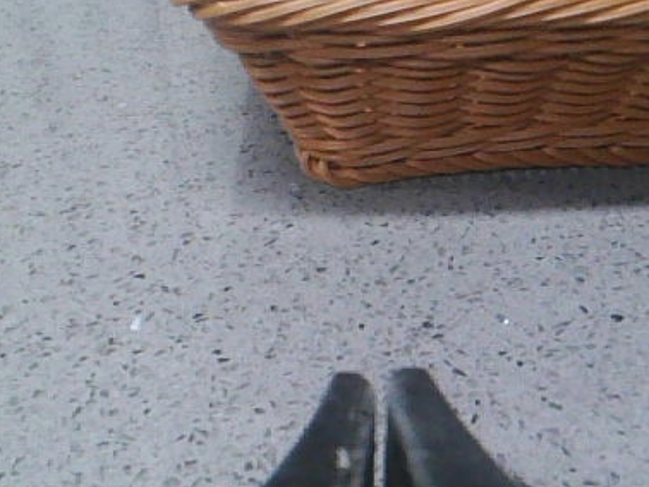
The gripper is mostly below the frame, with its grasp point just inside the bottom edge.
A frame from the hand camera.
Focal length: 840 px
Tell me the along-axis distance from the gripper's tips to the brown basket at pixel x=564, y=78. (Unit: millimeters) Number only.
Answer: 109
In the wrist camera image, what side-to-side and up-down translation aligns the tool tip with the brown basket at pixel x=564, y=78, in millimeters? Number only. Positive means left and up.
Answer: -48, +35
